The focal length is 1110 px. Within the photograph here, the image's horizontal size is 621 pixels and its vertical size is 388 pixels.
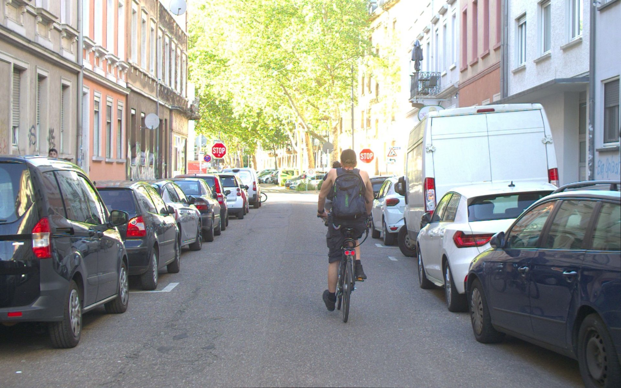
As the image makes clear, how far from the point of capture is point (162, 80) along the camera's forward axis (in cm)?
4598

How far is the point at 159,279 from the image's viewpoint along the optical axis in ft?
47.4

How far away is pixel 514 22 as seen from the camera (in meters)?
30.2

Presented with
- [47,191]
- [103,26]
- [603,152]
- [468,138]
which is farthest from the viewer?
[103,26]

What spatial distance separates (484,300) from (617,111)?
1160cm

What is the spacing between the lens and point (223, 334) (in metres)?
10.4

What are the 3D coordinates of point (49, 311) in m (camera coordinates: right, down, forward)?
(-2.12, 0.99, 9.06)

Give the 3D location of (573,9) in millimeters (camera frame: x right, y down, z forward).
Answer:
(5728, -3867, 23928)

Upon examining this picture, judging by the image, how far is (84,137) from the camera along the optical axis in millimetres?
30529

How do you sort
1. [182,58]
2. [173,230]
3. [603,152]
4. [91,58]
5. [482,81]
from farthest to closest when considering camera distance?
[182,58], [482,81], [91,58], [603,152], [173,230]

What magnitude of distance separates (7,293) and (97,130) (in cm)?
2383

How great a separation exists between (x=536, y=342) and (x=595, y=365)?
107cm

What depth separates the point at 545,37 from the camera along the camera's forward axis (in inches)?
1057

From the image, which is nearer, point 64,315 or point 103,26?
point 64,315

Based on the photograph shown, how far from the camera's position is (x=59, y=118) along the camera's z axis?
27353 mm

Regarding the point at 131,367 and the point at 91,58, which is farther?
the point at 91,58

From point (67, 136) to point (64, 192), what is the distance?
1904 centimetres

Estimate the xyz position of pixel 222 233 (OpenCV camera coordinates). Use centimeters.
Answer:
(-192, 96, 2473)

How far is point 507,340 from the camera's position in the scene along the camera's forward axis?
1002 cm

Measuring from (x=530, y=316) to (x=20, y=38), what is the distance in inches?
666

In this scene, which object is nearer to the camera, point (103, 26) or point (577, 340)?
point (577, 340)

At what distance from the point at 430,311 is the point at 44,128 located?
15.4 meters

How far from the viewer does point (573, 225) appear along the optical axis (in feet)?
28.2
